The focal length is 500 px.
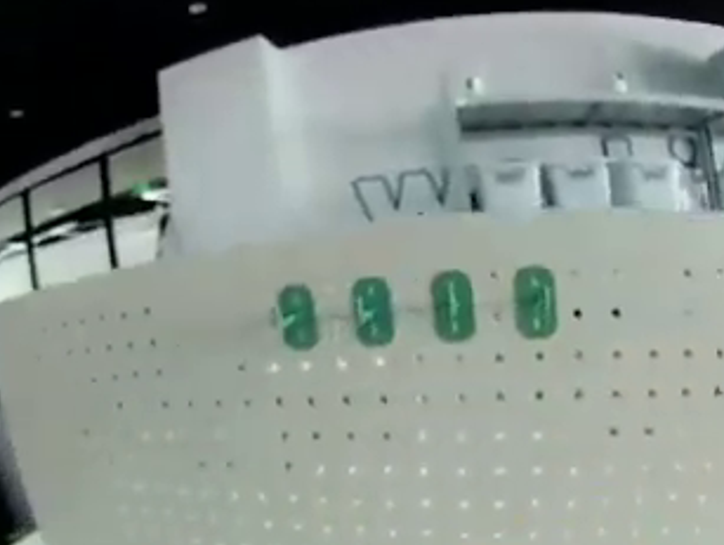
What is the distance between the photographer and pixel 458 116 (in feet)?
7.269

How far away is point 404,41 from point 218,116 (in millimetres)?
1168

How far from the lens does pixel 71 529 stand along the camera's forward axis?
41.6cm

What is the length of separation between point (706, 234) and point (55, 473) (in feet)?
1.988

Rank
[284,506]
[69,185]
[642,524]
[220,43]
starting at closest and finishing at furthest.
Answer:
[642,524] < [284,506] < [220,43] < [69,185]

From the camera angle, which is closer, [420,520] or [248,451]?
[420,520]

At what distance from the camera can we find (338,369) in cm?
33.2

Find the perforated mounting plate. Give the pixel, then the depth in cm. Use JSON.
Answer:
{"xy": [420, 451], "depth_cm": 32.0}

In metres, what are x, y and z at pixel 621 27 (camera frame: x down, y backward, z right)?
(-1.556, -2.440, 1.529)

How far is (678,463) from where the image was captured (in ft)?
0.901

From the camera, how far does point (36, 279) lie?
400.7 centimetres

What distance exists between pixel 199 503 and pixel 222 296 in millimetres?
179

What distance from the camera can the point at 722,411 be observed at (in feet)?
0.874

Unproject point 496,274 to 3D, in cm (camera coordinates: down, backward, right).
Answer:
(-0.1, -30.6, 8.3)

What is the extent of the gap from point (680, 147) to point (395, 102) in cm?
165.9

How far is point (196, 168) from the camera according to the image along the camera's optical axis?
9.185 feet

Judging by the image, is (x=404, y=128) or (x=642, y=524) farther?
(x=404, y=128)

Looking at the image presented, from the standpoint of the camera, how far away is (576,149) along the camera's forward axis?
2.529 meters
